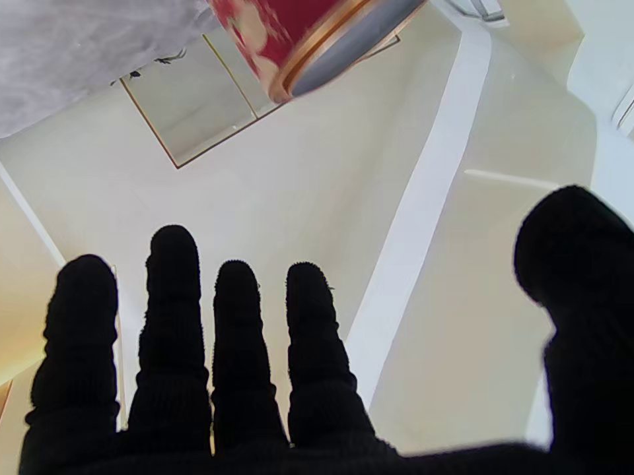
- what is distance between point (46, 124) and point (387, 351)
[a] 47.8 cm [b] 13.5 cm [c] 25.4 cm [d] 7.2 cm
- [a] 47.8 cm
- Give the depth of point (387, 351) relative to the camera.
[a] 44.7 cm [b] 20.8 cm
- [a] 44.7 cm
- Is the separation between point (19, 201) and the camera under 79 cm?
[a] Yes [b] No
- [a] Yes
